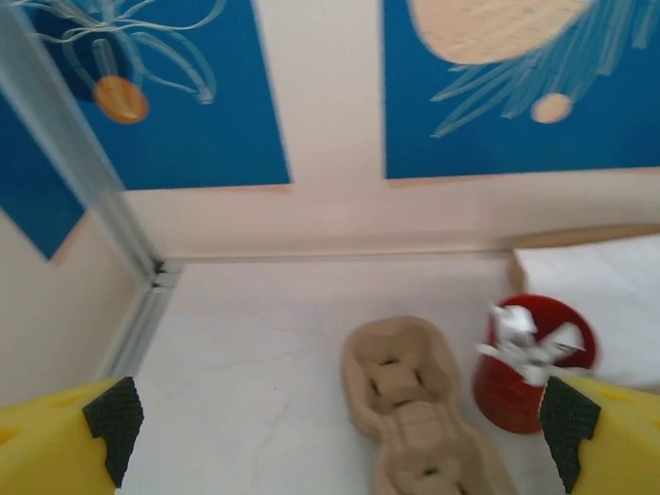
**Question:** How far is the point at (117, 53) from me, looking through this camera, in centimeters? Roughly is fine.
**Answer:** 44 cm

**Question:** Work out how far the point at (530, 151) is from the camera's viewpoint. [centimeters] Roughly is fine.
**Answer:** 49 cm

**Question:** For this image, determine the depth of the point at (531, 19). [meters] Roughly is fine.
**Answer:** 0.39 m

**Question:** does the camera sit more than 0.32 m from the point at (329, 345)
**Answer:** Yes

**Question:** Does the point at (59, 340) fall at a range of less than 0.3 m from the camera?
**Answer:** No

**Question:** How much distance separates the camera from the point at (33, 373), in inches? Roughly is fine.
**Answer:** 18 in

